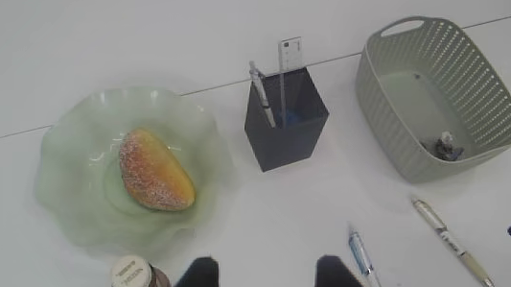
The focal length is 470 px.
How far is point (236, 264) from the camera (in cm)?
57.2
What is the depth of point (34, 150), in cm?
61.5
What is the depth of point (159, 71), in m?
0.692
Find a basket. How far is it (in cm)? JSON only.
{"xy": [427, 83], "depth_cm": 72.9}
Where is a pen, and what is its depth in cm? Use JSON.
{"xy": [423, 206], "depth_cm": 62.8}
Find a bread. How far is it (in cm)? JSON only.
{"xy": [156, 181], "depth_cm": 54.1}
